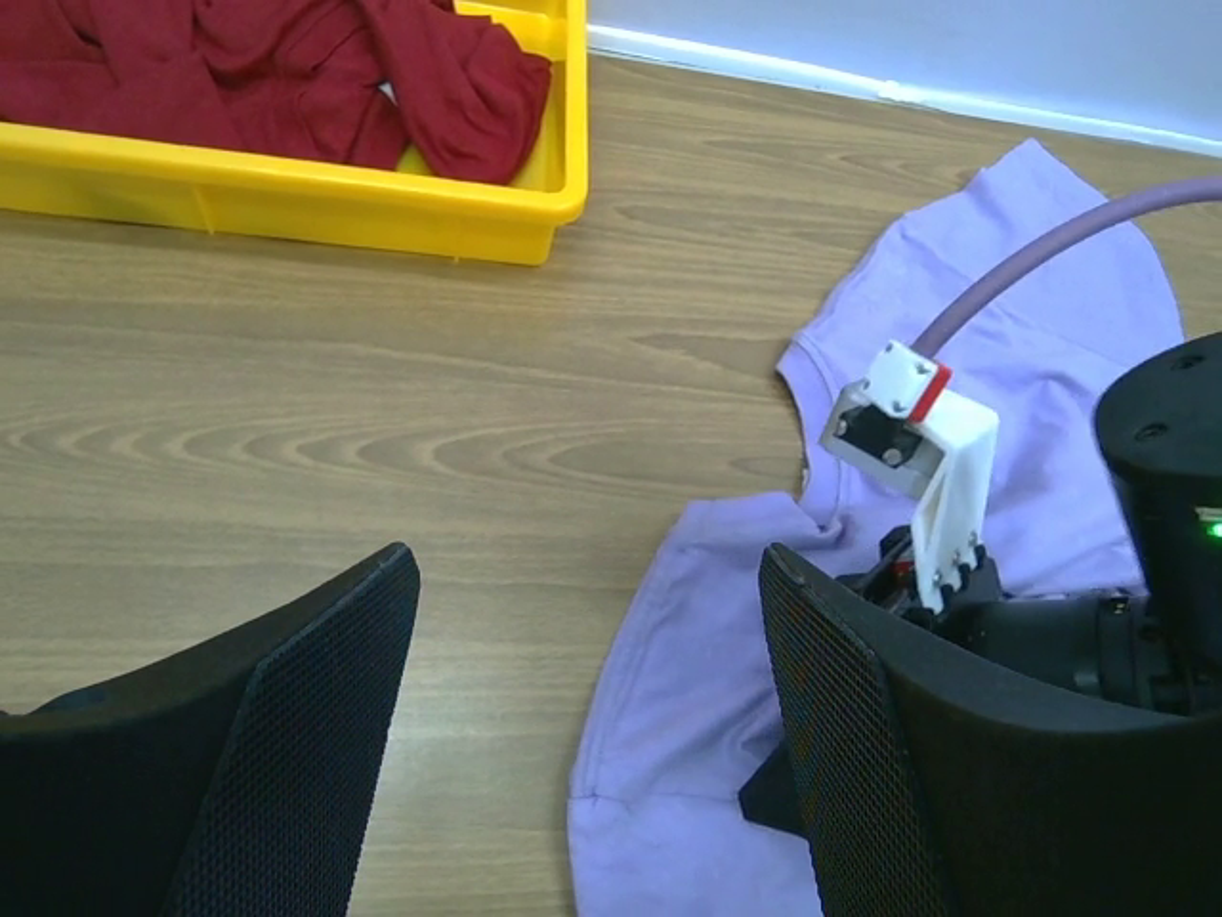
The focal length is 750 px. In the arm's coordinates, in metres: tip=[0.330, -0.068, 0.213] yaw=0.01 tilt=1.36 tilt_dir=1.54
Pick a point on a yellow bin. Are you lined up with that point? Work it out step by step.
Yellow bin: at (65, 172)
Spot straight below the gripper: (510, 718)
Offset right in the image ≈ -0.225 m
Offset up in the image ≈ 0.228 m
Image right, in the arm's axes = (cos(yaw), sin(yaw)) = (cos(0.01), sin(0.01)) = (1.000, 0.010)
Image up, in the arm's axes = (-sin(yaw), cos(yaw)) = (-0.010, 1.000)
Move = offset right · image right + offset up · image up = -0.225 · (1.000, 0.010) + 0.228 · (-0.010, 1.000) = (-0.227, 0.226) m
Goal = tip + move = (0.330, -0.068) + (-0.227, 0.226) = (0.103, 0.158) m
Length of the move = √((-0.227)² + 0.226²) = 0.320 m
Lined up (within 0.02 m)? 0.320 ≥ 0.02, so no
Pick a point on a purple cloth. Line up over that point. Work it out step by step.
Purple cloth: at (684, 717)
Spot straight below the gripper: (510, 718)
Offset right in the image ≈ 0.077 m
Offset up in the image ≈ 0.002 m
Image right, in the arm's axes = (cos(yaw), sin(yaw)) = (cos(0.01), sin(0.01)) = (1.000, 0.010)
Image up, in the arm's axes = (-sin(yaw), cos(yaw)) = (-0.010, 1.000)
Move = offset right · image right + offset up · image up = 0.077 · (1.000, 0.010) + 0.002 · (-0.010, 1.000) = (0.077, 0.003) m
Goal = tip + move = (0.330, -0.068) + (0.077, 0.003) = (0.407, -0.065) m
Length of the move = √(0.077² + 0.003²) = 0.077 m
Lined up before the move (within 0.02 m)? 0.077 ≥ 0.02, so no
